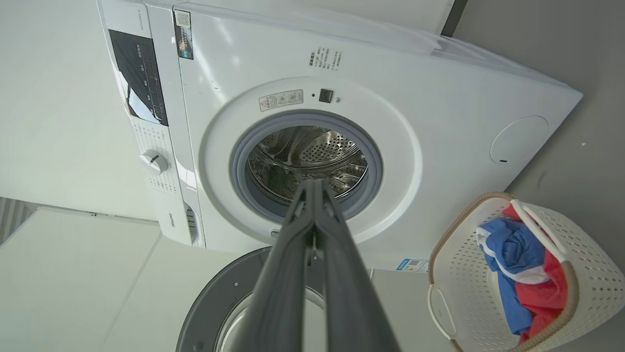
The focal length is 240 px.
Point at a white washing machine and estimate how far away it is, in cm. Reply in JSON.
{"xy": [289, 94], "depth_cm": 42.3}
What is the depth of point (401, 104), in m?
0.41
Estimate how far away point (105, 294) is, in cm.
114.0
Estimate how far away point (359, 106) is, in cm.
43.7
